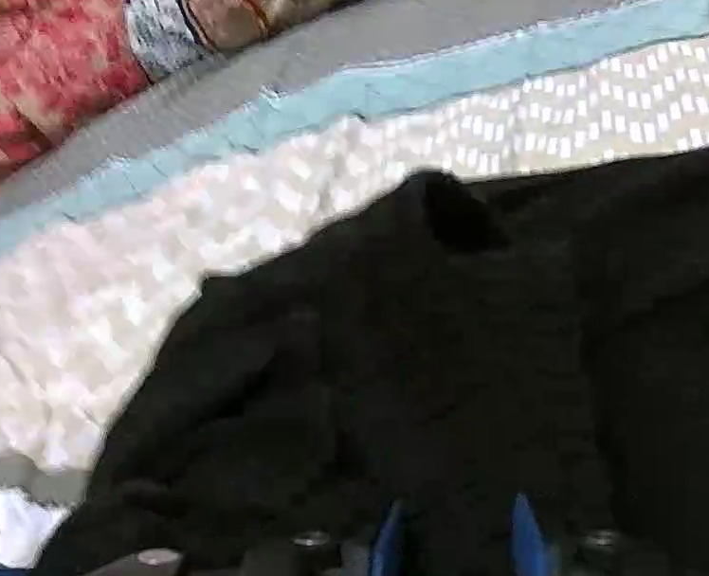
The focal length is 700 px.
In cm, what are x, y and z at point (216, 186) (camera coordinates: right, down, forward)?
(-10.3, -7.5, 51.4)

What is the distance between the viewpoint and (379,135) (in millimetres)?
456

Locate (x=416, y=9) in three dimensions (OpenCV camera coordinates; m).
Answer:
(0.051, -0.259, 0.623)

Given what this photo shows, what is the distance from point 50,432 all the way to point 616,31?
0.419 metres

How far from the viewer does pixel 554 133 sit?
0.359 metres

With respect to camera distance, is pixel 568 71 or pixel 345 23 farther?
pixel 345 23

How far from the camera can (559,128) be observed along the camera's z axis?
361mm

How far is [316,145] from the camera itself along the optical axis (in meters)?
0.486

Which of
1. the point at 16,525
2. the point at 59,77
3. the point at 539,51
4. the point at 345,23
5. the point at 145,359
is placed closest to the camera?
the point at 16,525

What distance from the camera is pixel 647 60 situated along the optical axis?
1.219 feet

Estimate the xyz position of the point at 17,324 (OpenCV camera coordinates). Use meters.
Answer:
(-0.260, 0.023, 0.500)

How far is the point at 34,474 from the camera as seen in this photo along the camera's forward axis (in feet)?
1.095

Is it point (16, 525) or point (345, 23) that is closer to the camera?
point (16, 525)

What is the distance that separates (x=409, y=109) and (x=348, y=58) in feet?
0.534

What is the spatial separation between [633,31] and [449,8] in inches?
8.61

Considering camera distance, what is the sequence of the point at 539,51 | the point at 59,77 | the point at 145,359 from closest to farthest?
the point at 145,359
the point at 539,51
the point at 59,77

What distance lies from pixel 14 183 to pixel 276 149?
22.07 inches

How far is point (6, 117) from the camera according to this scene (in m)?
0.864

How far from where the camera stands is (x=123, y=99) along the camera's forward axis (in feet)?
2.763

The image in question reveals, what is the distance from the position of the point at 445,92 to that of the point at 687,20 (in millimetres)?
169

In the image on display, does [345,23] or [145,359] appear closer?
[145,359]

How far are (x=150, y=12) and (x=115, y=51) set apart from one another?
0.216 feet

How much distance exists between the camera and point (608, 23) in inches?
17.18
